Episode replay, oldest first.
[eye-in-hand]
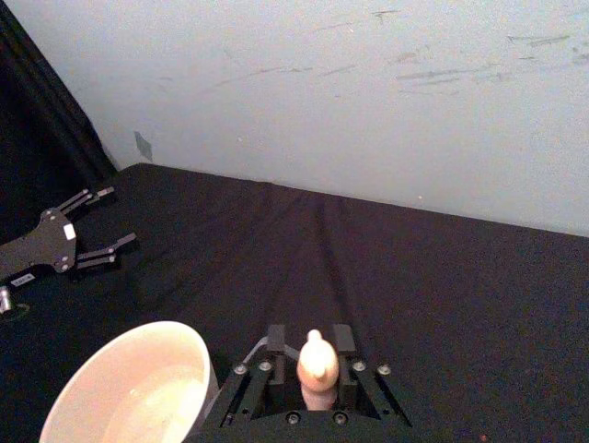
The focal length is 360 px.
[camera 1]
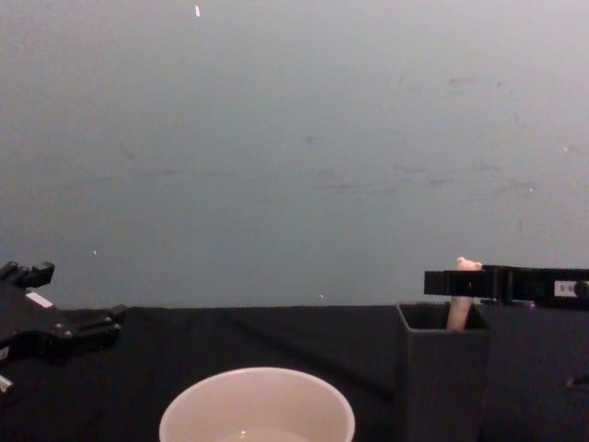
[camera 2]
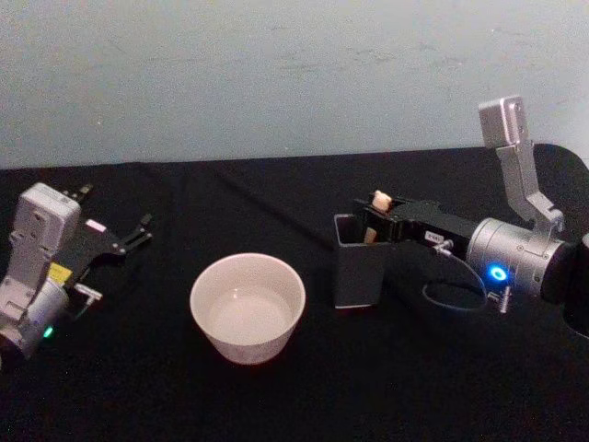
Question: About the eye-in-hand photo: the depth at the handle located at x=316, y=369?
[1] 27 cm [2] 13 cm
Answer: [2] 13 cm

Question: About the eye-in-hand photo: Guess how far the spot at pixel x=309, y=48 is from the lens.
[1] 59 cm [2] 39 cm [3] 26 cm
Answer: [2] 39 cm

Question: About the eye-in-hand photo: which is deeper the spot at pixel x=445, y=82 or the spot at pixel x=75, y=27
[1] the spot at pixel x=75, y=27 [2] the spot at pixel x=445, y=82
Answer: [1] the spot at pixel x=75, y=27

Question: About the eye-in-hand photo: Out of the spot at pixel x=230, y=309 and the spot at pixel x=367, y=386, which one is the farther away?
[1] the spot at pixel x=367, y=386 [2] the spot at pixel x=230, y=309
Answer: [2] the spot at pixel x=230, y=309

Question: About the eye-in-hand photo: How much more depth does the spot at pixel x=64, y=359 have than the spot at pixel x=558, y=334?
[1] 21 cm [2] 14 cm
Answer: [2] 14 cm

